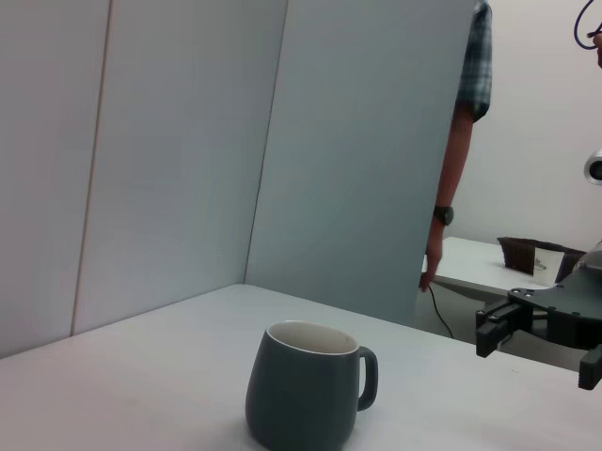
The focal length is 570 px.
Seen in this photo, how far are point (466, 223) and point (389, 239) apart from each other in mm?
1438

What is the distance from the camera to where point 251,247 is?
0.990m

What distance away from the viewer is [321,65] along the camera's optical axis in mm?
971

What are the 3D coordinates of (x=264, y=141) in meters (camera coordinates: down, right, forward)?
(-0.144, -0.050, 0.948)

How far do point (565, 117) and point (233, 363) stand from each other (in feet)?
6.677

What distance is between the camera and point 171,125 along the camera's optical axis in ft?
2.320

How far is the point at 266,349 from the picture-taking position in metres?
0.475

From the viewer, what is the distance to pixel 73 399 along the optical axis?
0.490 m

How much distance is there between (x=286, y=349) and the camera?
46.1cm

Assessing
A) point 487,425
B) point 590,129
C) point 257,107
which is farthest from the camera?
point 590,129

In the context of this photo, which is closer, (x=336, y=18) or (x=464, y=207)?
(x=336, y=18)

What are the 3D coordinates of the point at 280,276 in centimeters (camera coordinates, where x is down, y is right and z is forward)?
(8.7, -2.5, 102.1)

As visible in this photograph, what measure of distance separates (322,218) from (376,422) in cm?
53.2

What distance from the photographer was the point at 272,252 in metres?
1.006

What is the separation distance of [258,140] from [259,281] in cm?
25.0

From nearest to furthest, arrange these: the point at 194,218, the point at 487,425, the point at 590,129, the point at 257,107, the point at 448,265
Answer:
the point at 487,425 < the point at 194,218 < the point at 257,107 < the point at 448,265 < the point at 590,129

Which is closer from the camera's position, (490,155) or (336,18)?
(336,18)

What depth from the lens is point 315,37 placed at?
959mm

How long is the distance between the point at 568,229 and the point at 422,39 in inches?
60.15

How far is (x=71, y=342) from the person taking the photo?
0.615 m

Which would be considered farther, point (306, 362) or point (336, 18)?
point (336, 18)

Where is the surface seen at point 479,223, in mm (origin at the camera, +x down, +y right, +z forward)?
(-21, 769, 2400)

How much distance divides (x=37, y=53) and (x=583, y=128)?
216.9cm
